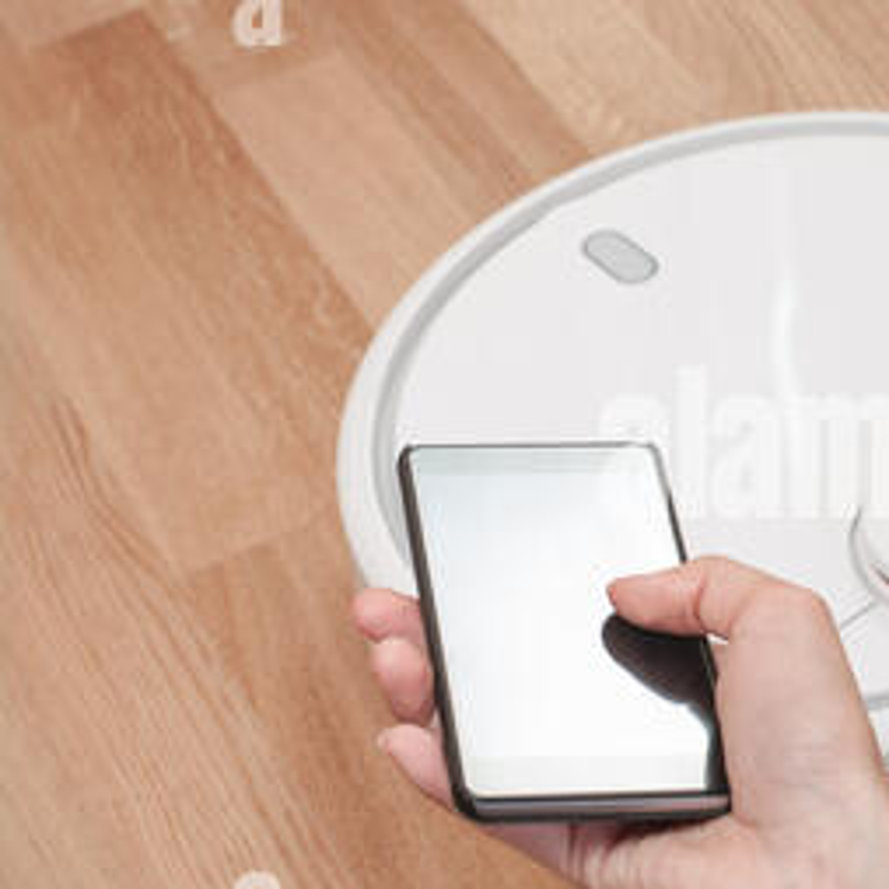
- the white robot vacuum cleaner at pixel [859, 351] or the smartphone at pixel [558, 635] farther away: white robot vacuum cleaner
